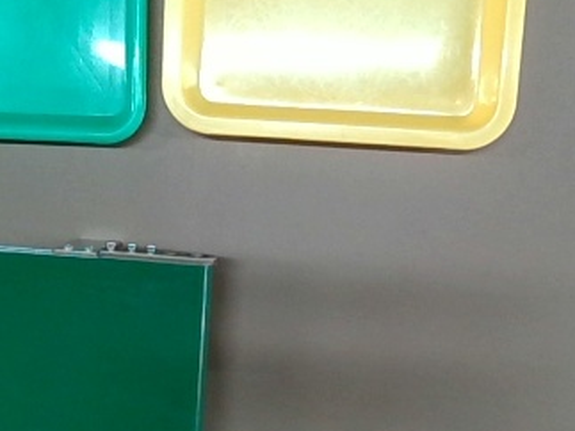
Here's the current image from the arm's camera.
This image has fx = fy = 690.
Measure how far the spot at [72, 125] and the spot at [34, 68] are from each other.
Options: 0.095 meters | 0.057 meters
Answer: 0.057 meters
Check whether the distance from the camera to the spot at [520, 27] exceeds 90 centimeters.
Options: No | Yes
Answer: No
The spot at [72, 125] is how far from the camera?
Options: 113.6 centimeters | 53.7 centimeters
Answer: 53.7 centimeters
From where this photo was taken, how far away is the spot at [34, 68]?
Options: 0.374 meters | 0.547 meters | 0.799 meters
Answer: 0.547 meters
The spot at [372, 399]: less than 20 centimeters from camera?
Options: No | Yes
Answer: No
